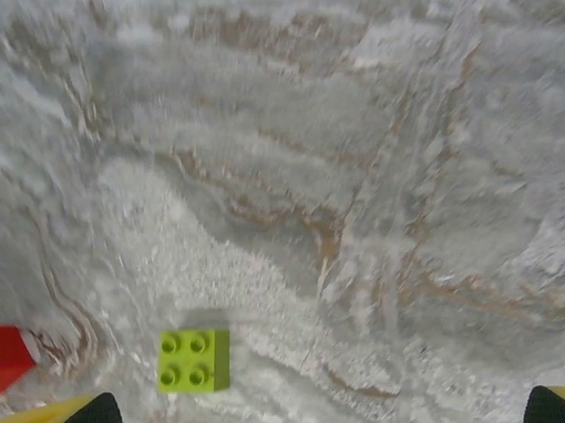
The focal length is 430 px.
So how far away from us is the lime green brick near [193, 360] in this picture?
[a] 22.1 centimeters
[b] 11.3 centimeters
a
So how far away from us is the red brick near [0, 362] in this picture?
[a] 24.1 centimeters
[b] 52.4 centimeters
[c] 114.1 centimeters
a
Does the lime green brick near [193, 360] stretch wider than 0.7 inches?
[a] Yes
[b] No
a
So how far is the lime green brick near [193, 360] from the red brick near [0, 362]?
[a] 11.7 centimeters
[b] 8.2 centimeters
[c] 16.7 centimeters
a
